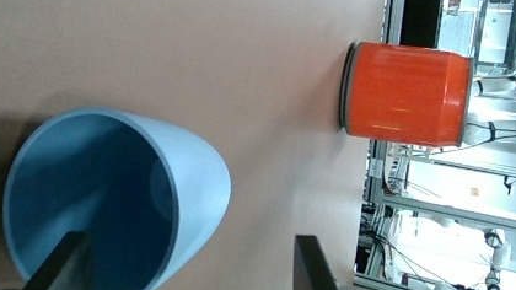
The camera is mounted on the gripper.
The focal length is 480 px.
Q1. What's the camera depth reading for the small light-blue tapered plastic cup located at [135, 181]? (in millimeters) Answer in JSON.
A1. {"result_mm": 247}

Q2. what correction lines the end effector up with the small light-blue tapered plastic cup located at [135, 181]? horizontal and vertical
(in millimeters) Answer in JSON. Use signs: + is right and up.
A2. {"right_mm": -35, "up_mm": 8}

